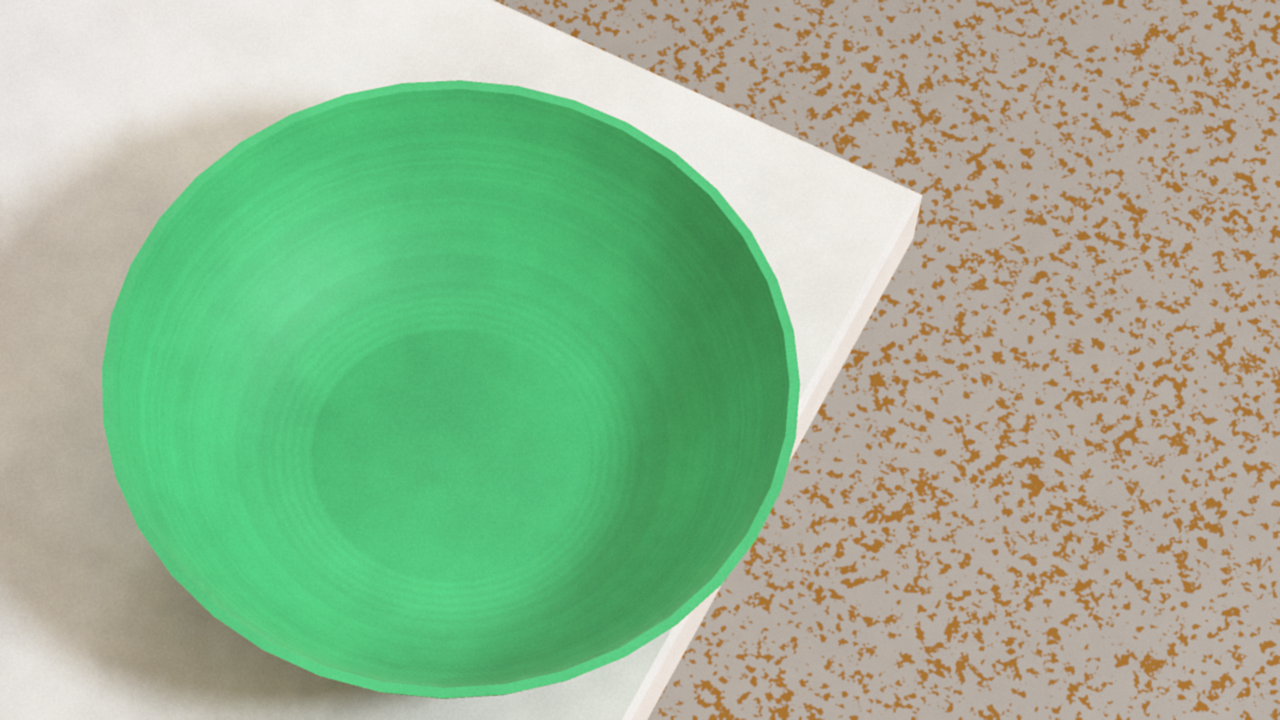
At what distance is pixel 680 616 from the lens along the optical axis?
1.073m

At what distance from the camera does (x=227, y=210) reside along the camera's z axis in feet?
3.742

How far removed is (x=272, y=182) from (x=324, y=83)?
70 mm

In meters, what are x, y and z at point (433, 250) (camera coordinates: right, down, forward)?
(-0.061, -0.032, 1.168)

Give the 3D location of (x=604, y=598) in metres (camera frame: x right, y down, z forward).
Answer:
(-0.010, 0.067, 1.115)

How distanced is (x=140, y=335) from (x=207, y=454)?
0.129ft

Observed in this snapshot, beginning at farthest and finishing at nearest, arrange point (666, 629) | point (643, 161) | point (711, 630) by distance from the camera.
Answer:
1. point (711, 630)
2. point (643, 161)
3. point (666, 629)

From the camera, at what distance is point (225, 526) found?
1.117 metres

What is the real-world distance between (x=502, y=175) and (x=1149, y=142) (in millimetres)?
1119

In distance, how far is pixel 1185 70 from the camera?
2254 mm

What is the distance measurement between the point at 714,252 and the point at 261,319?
13.3 cm

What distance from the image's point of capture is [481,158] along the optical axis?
3.811 feet

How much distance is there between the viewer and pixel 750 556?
2.099 metres

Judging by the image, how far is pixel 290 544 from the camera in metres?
1.127

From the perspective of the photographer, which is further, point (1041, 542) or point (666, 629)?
point (1041, 542)

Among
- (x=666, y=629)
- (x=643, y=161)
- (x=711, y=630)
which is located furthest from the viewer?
(x=711, y=630)

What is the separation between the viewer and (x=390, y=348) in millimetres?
1161

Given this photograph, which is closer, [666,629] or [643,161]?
[666,629]

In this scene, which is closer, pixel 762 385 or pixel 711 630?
pixel 762 385

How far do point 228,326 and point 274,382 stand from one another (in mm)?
21

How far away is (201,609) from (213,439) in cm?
4.9

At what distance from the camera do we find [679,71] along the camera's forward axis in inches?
88.17

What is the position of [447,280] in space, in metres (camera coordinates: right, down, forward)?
(-0.057, -0.023, 1.169)
